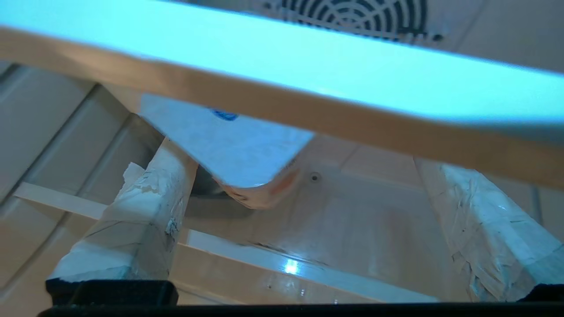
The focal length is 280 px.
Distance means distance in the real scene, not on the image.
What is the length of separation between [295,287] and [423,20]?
0.761 ft

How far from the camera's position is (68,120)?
0.568ft

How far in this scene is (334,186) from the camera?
308 mm

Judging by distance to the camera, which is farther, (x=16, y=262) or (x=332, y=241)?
(x=332, y=241)

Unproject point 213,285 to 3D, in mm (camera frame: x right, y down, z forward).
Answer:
(-66, 118, 268)

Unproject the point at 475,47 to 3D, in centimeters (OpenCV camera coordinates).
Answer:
(10.4, -6.1, 15.6)

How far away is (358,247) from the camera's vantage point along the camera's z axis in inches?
10.96

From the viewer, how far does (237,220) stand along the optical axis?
29.5cm

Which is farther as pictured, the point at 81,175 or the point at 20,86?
the point at 81,175

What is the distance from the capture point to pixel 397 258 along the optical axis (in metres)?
0.272

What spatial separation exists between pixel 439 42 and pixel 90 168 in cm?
23.4

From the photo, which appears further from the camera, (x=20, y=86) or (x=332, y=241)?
(x=332, y=241)

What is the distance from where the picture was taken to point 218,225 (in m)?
0.294

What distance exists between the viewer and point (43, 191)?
0.526 feet

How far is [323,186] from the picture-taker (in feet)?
1.011

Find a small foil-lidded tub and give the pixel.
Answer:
[247,167]

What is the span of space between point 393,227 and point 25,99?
0.971 ft

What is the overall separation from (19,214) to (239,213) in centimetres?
17.4
